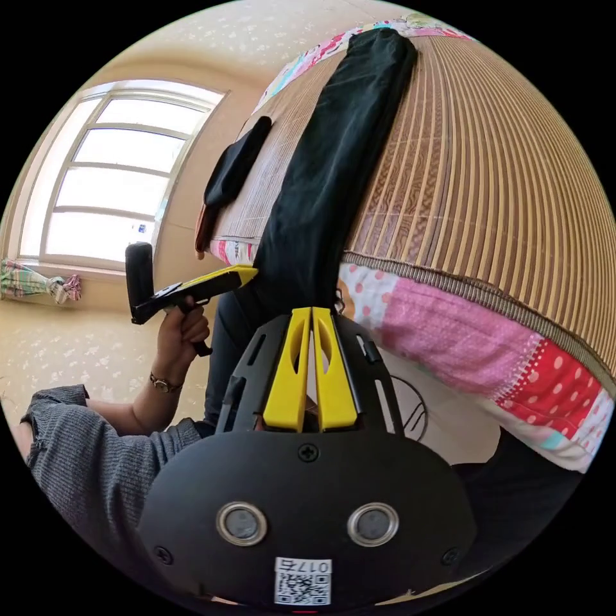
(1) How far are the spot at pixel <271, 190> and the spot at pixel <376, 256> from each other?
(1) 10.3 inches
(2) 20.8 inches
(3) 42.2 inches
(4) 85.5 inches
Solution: 1
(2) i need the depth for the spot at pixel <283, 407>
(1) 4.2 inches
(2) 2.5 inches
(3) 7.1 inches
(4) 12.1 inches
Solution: 2
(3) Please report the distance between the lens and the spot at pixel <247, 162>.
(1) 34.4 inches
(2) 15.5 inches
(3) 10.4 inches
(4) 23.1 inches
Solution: 2
